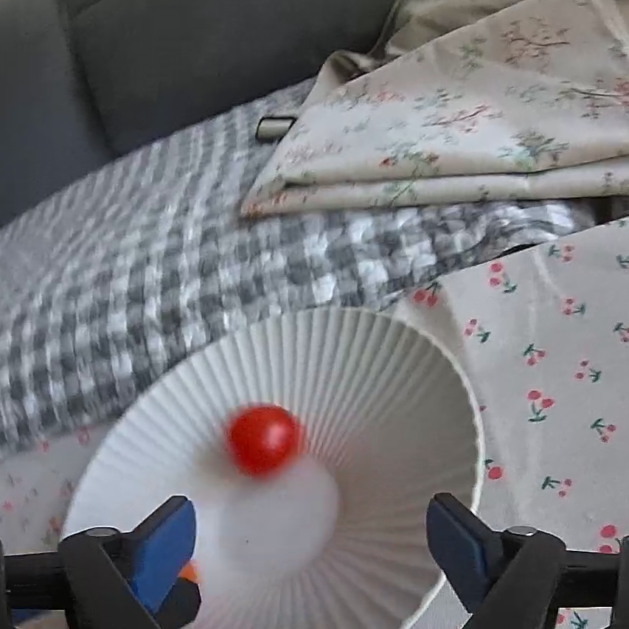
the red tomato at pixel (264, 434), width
approximately 38 millimetres
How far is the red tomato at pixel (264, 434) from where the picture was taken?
approximately 273 millimetres
